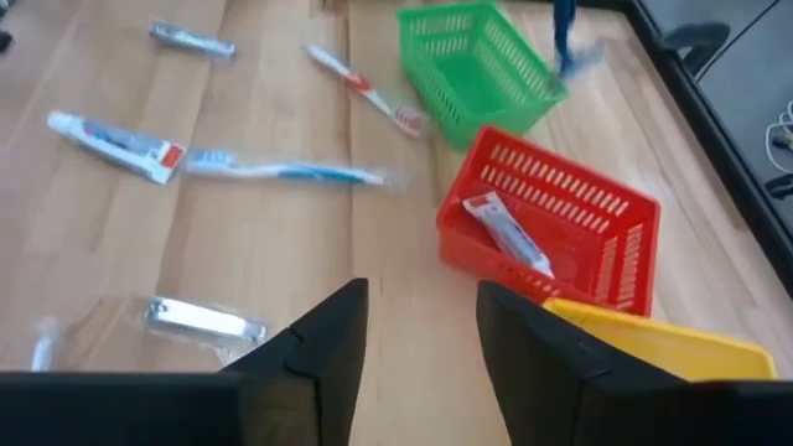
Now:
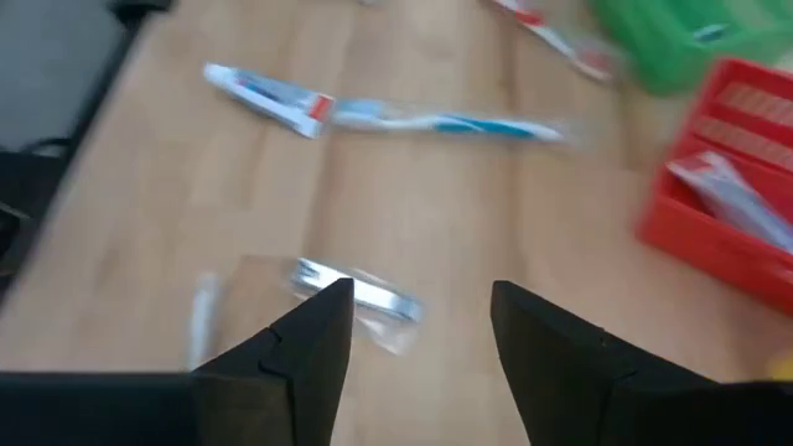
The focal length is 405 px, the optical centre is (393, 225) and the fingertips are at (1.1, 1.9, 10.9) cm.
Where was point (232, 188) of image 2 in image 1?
[78, 235]
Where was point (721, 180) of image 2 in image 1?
[494, 212]
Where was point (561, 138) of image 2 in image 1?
[385, 183]
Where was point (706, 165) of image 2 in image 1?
[485, 201]
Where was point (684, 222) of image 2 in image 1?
[461, 246]
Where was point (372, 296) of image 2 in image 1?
[224, 325]
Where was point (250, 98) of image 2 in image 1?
[99, 147]
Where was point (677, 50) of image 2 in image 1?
[461, 118]
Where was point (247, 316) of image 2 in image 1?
[90, 358]
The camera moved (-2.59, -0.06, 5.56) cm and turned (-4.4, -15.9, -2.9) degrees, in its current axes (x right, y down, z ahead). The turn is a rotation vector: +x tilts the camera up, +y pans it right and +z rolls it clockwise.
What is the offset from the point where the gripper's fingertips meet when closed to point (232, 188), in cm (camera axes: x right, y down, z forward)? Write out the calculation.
In image 1: (78, 235)
Lens distortion: small
With the camera's turn undone = (78, 235) rotated by (4.4, 15.9, 2.9) degrees = (230, 193)
Parallax in y = 193 − 188 = 5 px, too small to triangulate
Depth ≈ 28.6 cm
Right of the camera = (x − centre x) × depth ÷ focal length = (232 − 393) × 28.6 ÷ 405 = -11.4 cm
Down from the camera = (y − centre y) × depth ÷ focal length = (188 − 225) × 28.6 ÷ 405 = -2.6 cm
From the fingertips = (right, down, depth) − fingertips = (-11.4, -2.6, 28.6) − (1.1, 1.9, 10.9) = (-12.5, -4.5, 17.7) cm
Between the fingers? no
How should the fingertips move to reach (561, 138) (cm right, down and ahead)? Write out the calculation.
In image 1: (385, 183)
Lens distortion: small
With the camera's turn undone = (385, 183) rotated by (4.4, 15.9, 2.9) degrees = (503, 152)
Parallax in x = 503 − 561 = -58 px
Pixels from centre = 503 − 393 = 110 px
Depth = (focal length × move right − pixels from centre × move ahead) ÷ parallax = (405 × (-2.59) − 110 × 5.56) ÷ (-58) = (-1048.95 − 611.6) ÷ (-58) = -1660.55 ÷ (-58) = 28.6 cm
Right of the camera = (x − centre x) × depth ÷ focal length = (561 − 393) × 28.6 ÷ 405 = 11.9 cm
Down from the camera = (y − centre y) × depth ÷ focal length = (138 − 225) × 28.6 ÷ 405 = -6.1 cm
From the fingertips = (right, down, depth) − fingertips = (11.9, -6.1, 28.6) − (1.1, 1.9, 10.9) = (10.8, -8.0, 17.7) cm
Between the fingers? no
